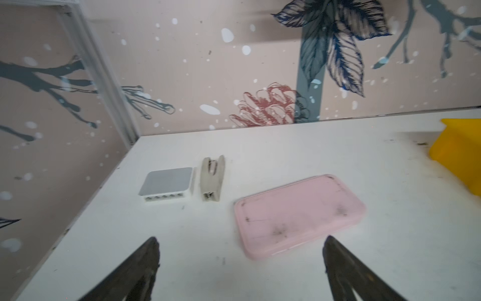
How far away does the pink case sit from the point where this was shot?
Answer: 26.4 centimeters
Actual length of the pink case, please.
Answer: 20.0 centimeters
